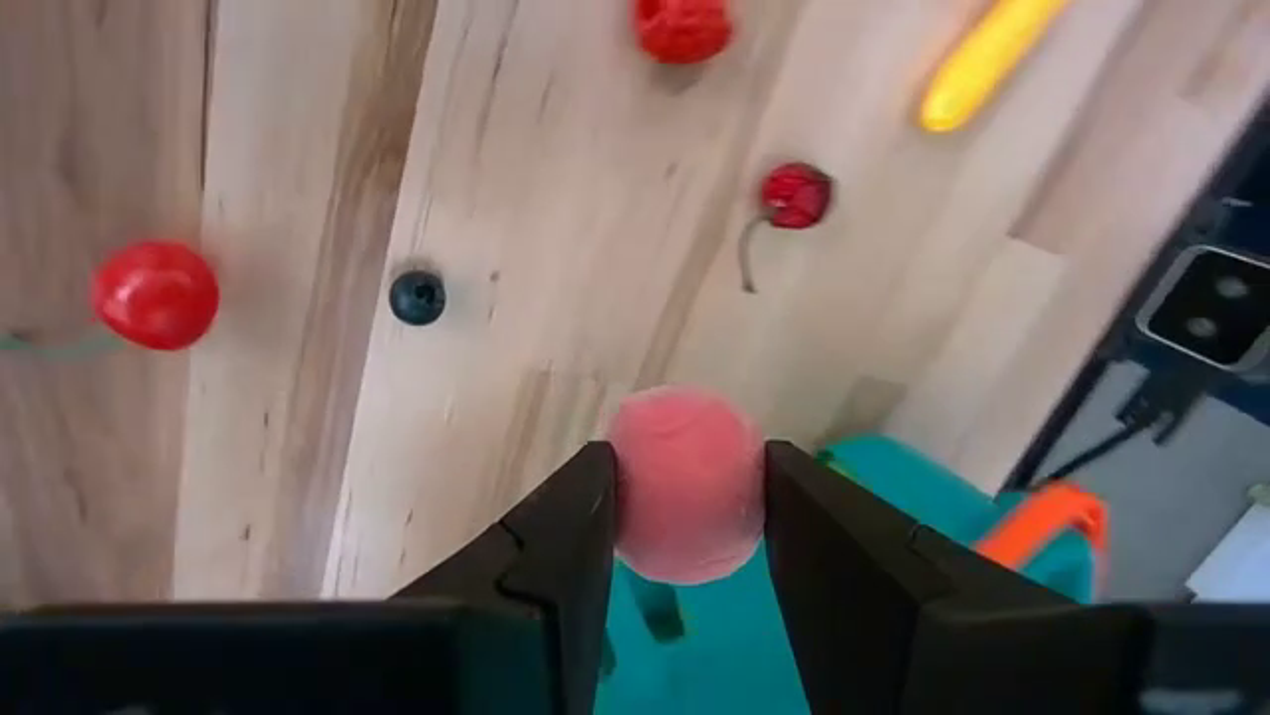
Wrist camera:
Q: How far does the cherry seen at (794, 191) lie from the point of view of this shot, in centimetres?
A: about 19.5 centimetres
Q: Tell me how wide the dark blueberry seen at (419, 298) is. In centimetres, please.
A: about 1.5 centimetres
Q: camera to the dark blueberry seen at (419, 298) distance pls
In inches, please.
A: about 6.9 inches
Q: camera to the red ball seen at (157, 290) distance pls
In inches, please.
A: about 5.8 inches
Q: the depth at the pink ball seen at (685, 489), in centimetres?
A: about 10.0 centimetres
